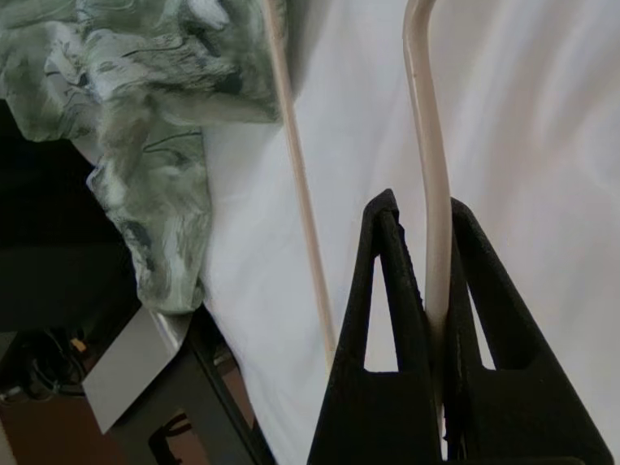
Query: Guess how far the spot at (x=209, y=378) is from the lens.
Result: 399 mm
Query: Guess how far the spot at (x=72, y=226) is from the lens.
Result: 415 mm
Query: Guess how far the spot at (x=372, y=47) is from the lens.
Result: 181 mm
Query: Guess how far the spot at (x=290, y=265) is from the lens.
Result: 265 mm
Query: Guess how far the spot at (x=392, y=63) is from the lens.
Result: 175 mm
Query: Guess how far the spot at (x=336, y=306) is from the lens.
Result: 245 mm
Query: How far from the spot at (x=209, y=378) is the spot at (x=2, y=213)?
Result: 184 mm
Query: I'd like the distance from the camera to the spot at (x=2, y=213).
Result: 390 mm
